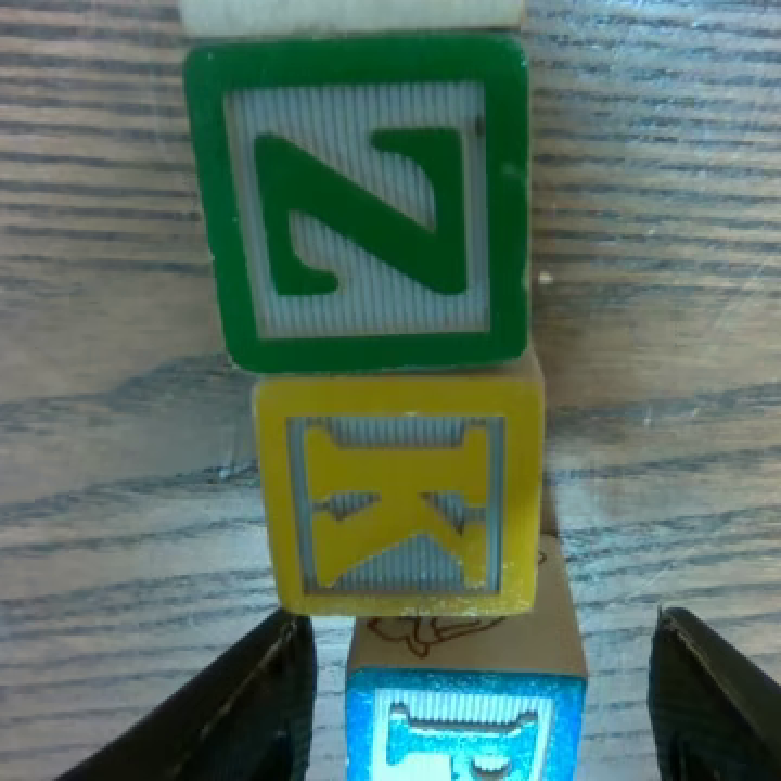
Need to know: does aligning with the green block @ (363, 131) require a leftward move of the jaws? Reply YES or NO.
YES.
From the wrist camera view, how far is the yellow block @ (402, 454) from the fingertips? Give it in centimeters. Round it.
4 centimeters.
